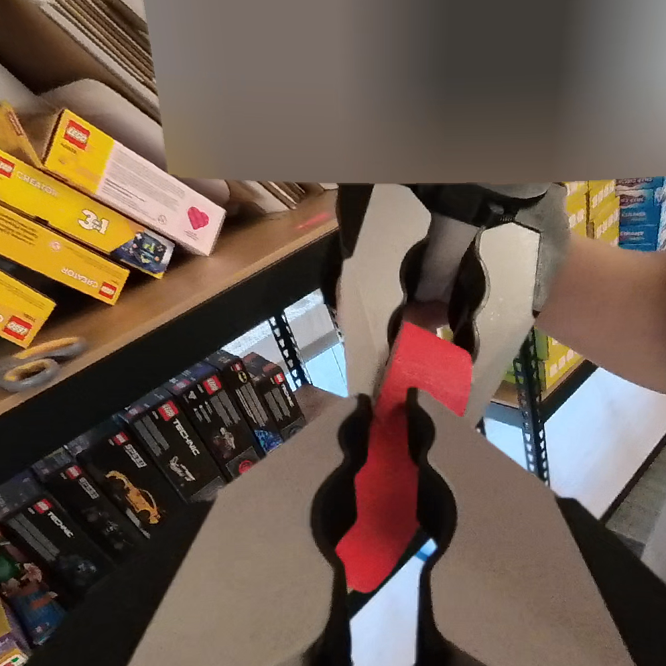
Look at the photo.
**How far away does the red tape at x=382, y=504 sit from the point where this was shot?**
The camera is 14.8 centimeters from the red tape at x=382, y=504.

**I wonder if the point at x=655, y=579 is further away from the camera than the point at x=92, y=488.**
no

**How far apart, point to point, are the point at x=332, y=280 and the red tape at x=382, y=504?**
I get 12.1 centimeters.

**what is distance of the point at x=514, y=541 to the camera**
Estimated at 7.8 centimeters.

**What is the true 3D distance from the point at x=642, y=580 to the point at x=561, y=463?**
About 176.8 centimeters apart.

